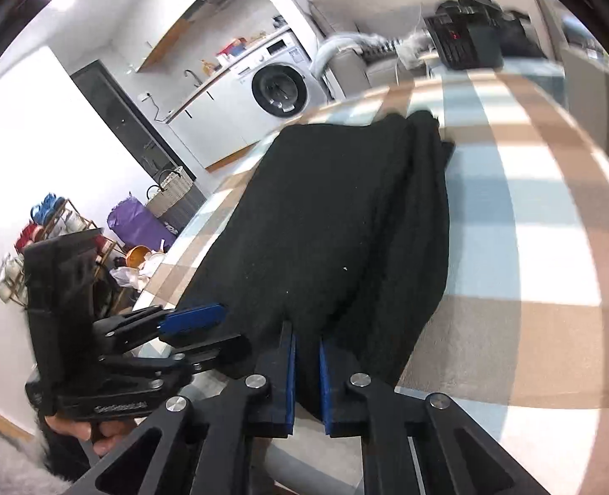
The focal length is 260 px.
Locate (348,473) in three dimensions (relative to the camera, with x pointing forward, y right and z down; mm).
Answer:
(106, 27, 133)

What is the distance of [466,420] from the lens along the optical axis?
56 millimetres

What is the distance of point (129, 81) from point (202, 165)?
6.555 feet

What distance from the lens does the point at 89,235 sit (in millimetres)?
114

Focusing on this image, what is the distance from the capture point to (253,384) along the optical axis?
3.17 inches

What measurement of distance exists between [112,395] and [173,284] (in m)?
0.303

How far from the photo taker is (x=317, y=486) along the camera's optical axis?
0.107 m

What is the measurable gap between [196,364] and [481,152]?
36.0 cm

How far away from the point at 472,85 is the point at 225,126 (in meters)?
3.146

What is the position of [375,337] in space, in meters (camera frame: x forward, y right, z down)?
(0.146, 0.044, 0.055)

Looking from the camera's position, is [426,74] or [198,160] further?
[198,160]

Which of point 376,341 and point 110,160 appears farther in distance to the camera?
point 110,160

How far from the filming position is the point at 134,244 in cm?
158.6

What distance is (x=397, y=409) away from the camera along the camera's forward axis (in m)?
0.067

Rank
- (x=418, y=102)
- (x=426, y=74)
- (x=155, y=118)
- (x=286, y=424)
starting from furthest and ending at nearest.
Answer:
1. (x=155, y=118)
2. (x=426, y=74)
3. (x=418, y=102)
4. (x=286, y=424)

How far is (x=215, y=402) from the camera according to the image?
0.234ft

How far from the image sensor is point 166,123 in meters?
3.221
